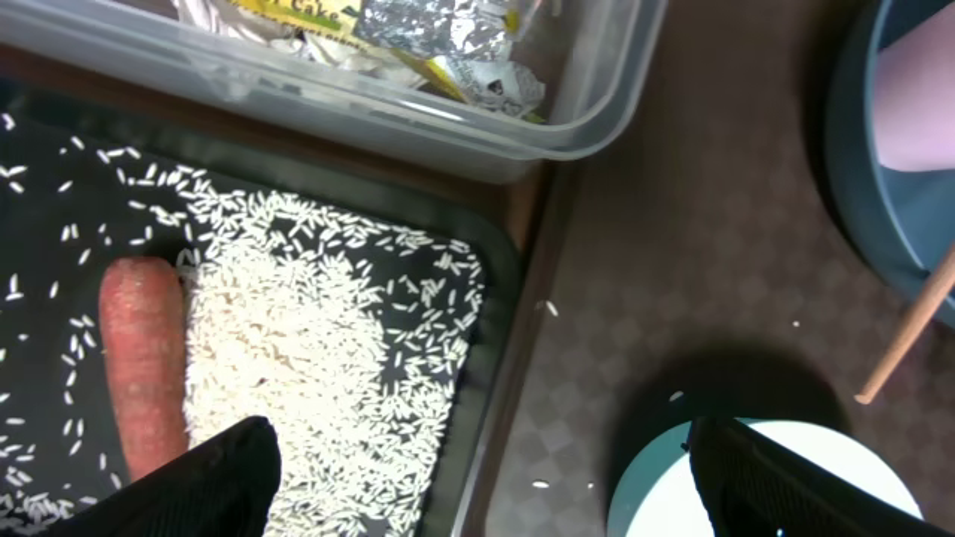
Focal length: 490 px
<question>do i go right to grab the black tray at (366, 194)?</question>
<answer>No.</answer>
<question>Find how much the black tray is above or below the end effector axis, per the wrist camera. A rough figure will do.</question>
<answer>1 centimetre up.</answer>
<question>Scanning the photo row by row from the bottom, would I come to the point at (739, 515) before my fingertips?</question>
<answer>Yes.</answer>
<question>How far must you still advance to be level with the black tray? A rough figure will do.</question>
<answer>About 13 centimetres.</answer>
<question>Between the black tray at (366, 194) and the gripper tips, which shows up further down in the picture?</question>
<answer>In the picture, the gripper tips appear further down.</answer>
